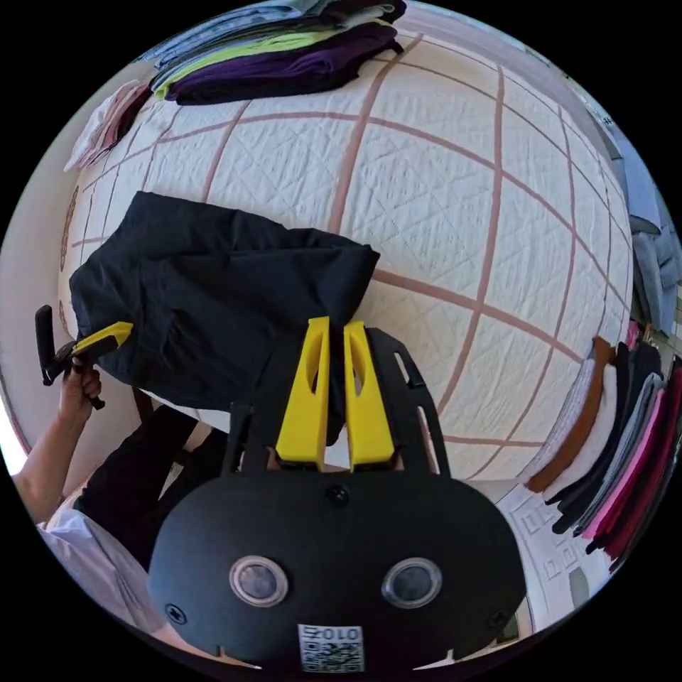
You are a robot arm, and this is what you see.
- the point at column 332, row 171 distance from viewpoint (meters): 0.181
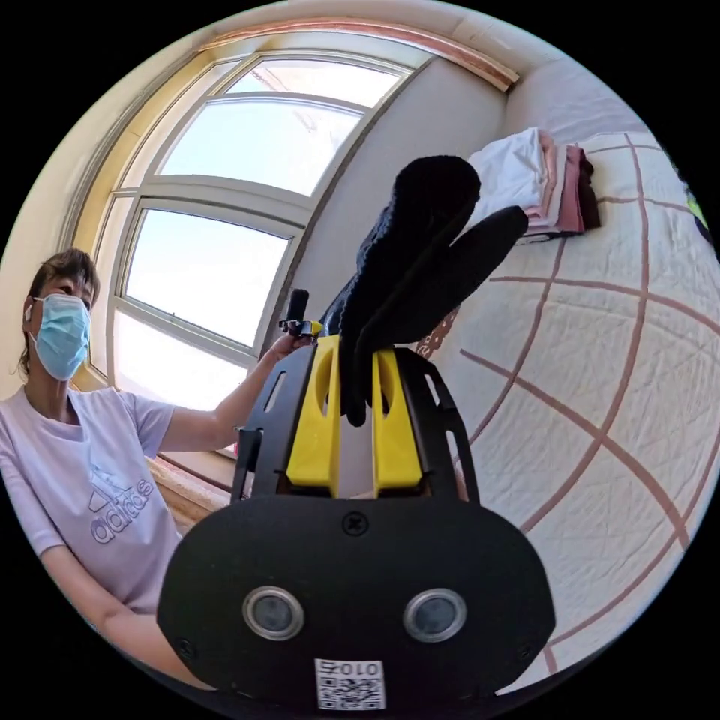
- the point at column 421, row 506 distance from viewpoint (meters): 0.048
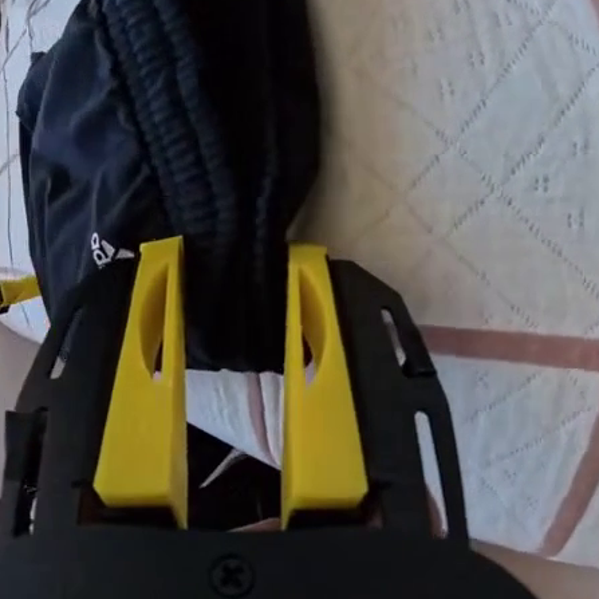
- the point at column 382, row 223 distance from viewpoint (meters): 0.166
